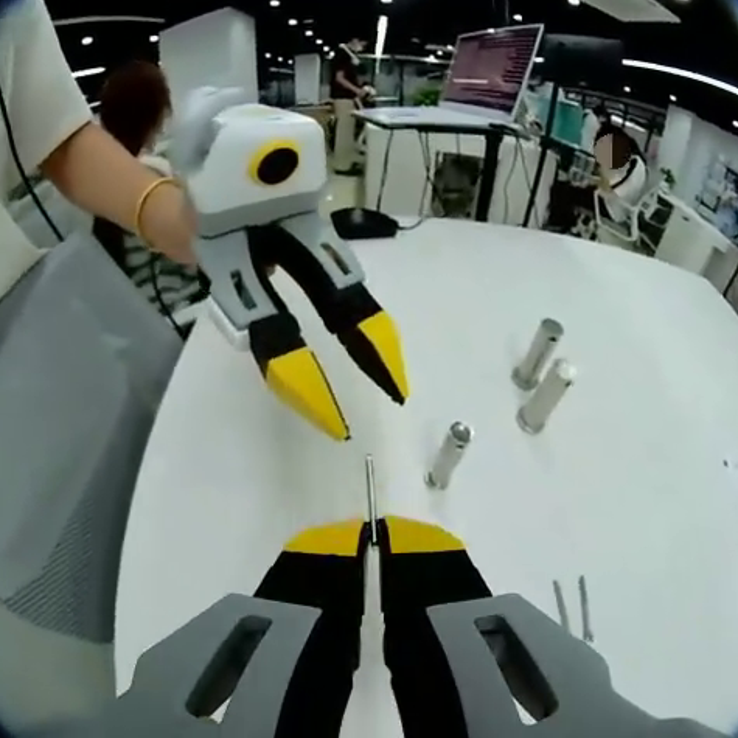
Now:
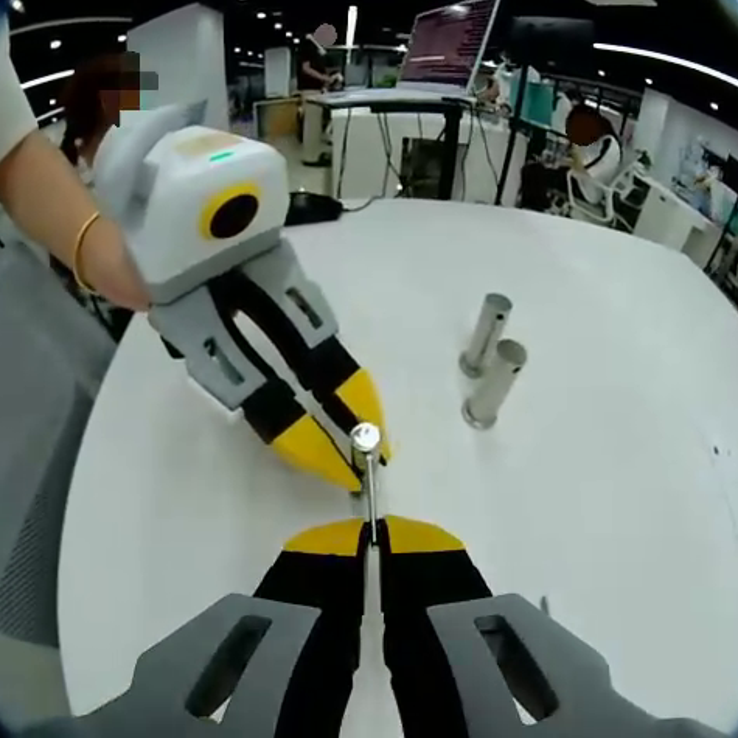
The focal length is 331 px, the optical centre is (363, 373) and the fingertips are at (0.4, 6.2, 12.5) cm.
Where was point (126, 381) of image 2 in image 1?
[190, 382]
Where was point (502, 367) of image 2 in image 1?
[553, 380]
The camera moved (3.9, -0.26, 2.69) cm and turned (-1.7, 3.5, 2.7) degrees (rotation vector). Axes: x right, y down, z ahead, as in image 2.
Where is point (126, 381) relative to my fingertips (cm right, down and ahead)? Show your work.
In image 1: (190, 382)
Lens distortion: too large to triangulate
Depth by eye ≈ 23.1 cm
Right of the camera ≈ -20.3 cm
Down from the camera ≈ 0.7 cm
Offset = (right, down, depth) - fingertips = (-20.3, 0.7, 23.1) - (0.4, 6.2, 12.5) = (-20.7, -5.5, 10.6) cm
Between the fingers? no
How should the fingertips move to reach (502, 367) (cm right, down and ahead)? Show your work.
In image 1: (553, 380)
Lens distortion: too large to triangulate
Depth by eye ≈ 17.0 cm
Right of the camera ≈ 7.6 cm
Down from the camera ≈ -0.4 cm
Offset = (right, down, depth) - fingertips = (7.6, -0.4, 17.0) - (0.4, 6.2, 12.5) = (7.2, -6.6, 4.5) cm
Between the fingers? no
